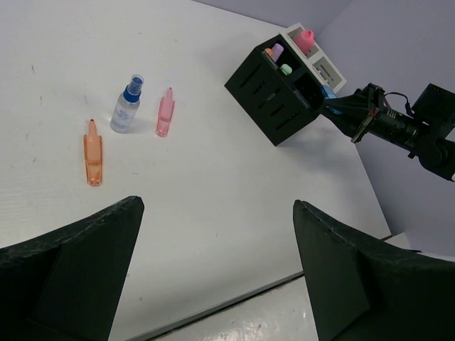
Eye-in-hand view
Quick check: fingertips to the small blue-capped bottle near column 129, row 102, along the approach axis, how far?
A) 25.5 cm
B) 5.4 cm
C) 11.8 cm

A)

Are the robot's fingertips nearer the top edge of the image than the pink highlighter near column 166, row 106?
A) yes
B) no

B)

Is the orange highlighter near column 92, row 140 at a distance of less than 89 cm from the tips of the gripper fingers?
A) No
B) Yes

B)

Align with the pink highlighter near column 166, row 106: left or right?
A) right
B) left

B)

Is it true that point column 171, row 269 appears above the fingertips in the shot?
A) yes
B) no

B)

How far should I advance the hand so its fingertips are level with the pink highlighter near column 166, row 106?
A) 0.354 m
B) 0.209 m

A)

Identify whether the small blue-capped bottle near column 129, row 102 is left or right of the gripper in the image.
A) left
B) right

A)

